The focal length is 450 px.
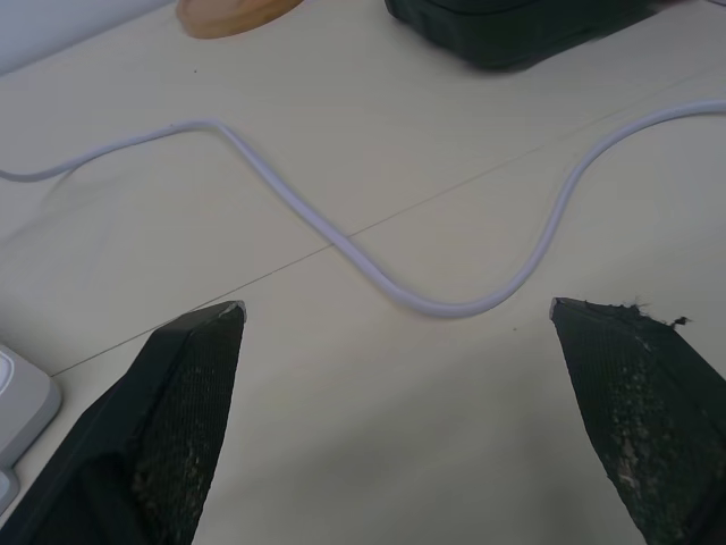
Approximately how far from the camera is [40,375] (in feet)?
0.582

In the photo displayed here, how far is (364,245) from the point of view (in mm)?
190

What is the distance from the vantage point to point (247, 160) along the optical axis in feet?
0.814

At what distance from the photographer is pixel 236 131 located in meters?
0.270

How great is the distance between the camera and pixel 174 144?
0.911ft

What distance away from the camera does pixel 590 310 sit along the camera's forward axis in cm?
8.7

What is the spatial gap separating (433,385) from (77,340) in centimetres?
16.5

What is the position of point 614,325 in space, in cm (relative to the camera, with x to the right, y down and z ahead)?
(4.4, 0.9, 7.8)

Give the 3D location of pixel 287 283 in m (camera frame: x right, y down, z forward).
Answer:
(-0.032, 0.004, 0.191)

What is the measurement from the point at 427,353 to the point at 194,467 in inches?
3.69

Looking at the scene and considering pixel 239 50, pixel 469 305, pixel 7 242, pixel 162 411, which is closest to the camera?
pixel 162 411

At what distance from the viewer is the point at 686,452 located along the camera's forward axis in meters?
0.061

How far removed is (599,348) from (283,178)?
184 mm

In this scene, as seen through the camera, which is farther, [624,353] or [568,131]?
[568,131]

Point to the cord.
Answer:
[284,193]

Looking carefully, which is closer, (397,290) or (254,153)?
(397,290)

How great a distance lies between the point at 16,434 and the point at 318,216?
5.81 inches

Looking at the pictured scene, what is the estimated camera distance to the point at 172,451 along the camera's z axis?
6.5 centimetres
